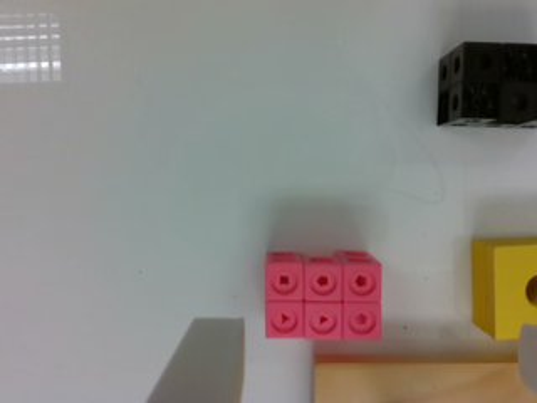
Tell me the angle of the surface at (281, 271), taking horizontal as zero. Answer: 12°
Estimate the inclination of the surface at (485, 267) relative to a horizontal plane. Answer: 89°
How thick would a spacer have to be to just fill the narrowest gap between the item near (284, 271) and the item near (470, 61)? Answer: 0.12 m
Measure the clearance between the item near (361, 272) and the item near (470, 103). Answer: 0.08 m
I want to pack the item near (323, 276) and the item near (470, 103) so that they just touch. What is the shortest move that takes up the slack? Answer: 0.09 m
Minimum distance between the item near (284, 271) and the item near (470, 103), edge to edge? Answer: 0.10 m
